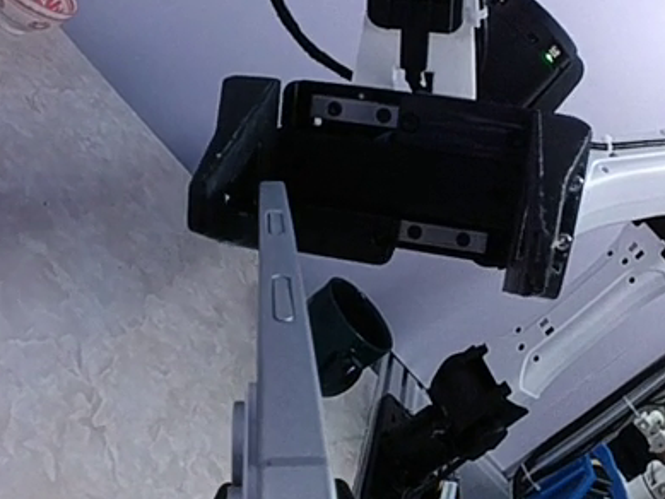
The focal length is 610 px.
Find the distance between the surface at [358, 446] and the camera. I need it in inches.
~22.7 inches
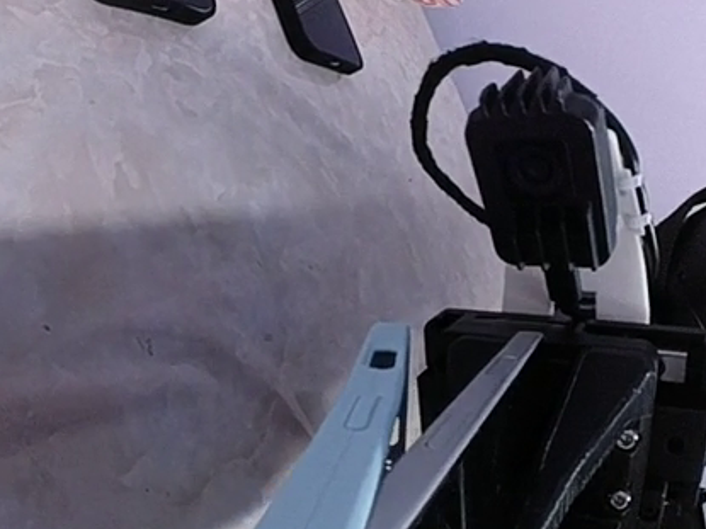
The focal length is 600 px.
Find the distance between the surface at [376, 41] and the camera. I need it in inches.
~19.2 inches
